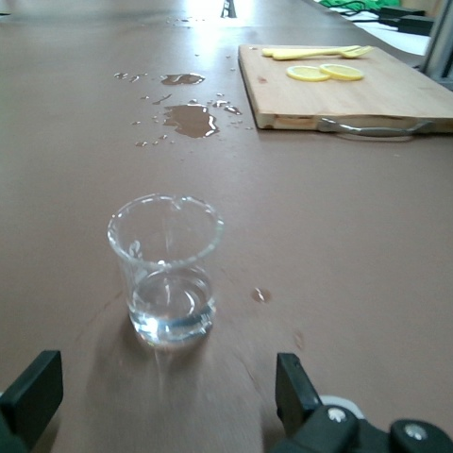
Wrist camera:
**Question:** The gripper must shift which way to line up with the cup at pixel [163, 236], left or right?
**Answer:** left

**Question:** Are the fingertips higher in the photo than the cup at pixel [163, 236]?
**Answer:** nope

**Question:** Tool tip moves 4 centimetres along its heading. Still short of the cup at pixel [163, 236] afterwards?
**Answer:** yep

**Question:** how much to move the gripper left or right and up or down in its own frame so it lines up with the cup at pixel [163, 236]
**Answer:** 1.0 centimetres to the left, 4.5 centimetres up

